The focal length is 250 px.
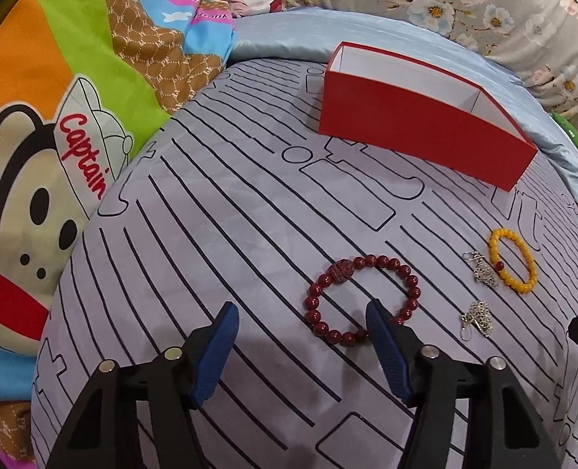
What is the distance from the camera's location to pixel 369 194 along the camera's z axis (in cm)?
17.6

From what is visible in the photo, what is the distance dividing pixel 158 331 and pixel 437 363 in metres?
0.134

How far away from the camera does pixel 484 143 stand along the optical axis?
0.165m

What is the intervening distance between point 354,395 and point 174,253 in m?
0.132

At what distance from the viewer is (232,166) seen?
0.188 meters

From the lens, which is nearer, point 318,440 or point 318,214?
point 318,440

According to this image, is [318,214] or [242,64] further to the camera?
[242,64]

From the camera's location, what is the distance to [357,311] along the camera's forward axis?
0.424ft

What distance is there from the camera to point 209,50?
0.323 m

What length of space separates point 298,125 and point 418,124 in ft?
0.374

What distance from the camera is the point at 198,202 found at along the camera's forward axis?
6.54 inches

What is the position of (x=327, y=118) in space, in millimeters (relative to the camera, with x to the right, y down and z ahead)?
(34, -105, 204)

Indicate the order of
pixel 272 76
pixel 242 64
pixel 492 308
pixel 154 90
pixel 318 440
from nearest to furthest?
pixel 318 440 → pixel 492 308 → pixel 154 90 → pixel 272 76 → pixel 242 64

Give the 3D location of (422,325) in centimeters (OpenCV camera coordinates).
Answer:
(7.8, 5.4, 12.3)

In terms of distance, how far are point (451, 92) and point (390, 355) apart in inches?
15.16

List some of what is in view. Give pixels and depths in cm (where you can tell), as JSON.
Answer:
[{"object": "dark red bead bracelet", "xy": [363, 299]}, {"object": "red box", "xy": [421, 122], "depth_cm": 17.6}, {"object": "colourful monkey-print blanket", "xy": [60, 118]}, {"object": "yellow bead bracelet", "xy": [514, 265]}]

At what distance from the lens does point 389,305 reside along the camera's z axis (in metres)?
0.131

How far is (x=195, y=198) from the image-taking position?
16.8cm
